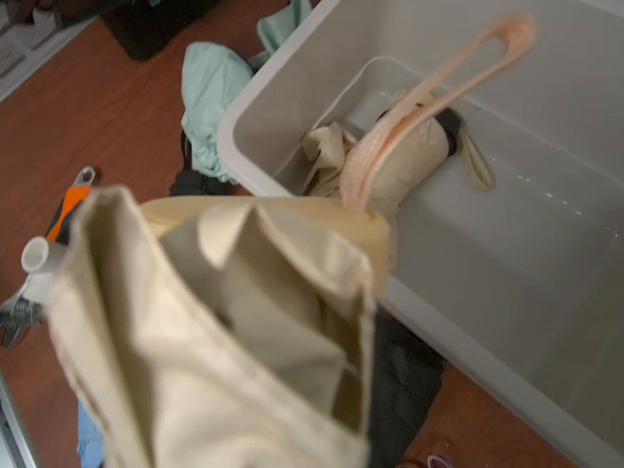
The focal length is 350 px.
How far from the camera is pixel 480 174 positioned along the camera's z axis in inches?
14.16

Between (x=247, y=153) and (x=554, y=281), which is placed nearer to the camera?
(x=247, y=153)

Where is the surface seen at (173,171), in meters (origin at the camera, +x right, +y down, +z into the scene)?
(-0.156, -0.065, 0.365)

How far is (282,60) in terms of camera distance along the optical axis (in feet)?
0.77

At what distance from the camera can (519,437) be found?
1.007 feet

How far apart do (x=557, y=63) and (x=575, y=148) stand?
0.233 feet

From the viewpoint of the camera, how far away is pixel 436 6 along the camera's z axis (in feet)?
0.91

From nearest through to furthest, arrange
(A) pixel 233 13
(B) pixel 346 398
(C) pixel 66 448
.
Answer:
(B) pixel 346 398 < (C) pixel 66 448 < (A) pixel 233 13

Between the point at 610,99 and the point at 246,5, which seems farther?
the point at 246,5

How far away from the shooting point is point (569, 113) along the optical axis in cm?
28.8

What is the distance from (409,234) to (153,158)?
28.1cm

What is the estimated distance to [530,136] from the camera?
0.32 metres

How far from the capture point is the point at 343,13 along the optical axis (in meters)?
0.25

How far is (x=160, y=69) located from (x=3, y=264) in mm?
285

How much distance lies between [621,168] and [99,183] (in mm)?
468

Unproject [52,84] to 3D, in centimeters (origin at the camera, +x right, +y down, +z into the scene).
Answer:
(-34.8, -18.7, 39.9)

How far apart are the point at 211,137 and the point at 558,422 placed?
277mm

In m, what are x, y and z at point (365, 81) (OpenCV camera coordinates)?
(0.049, -0.139, 0.349)

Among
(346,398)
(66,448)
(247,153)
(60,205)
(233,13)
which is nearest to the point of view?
(346,398)

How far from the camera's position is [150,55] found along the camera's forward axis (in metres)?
0.40

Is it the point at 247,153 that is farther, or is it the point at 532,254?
the point at 532,254

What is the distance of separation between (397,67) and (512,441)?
30.2 centimetres

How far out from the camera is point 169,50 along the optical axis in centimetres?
40.4
